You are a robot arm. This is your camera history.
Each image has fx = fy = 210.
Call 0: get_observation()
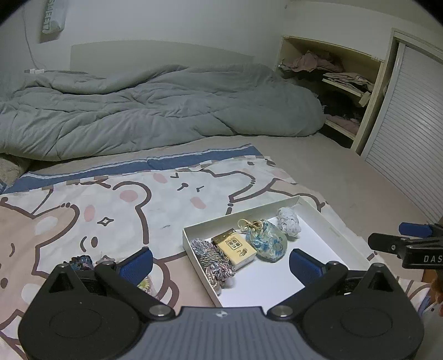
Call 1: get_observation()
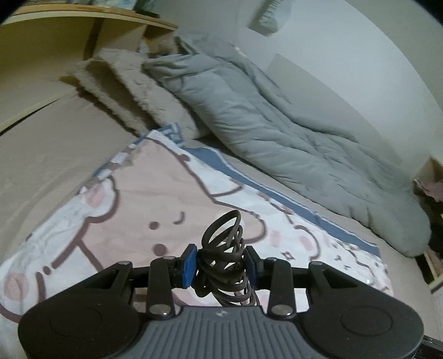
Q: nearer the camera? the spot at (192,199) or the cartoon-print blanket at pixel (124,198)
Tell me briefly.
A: The cartoon-print blanket at pixel (124,198) is closest.
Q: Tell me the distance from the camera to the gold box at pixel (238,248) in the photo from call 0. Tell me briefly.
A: Roughly 37.5 cm from the viewpoint.
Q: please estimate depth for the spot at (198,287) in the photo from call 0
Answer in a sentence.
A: The camera is 32.9 cm from the spot at (198,287) in the photo from call 0.
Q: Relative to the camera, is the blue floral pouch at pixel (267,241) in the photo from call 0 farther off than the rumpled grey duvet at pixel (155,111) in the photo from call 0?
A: no
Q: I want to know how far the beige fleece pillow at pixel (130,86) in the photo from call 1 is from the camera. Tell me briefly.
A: Somewhere near 45.7 cm.
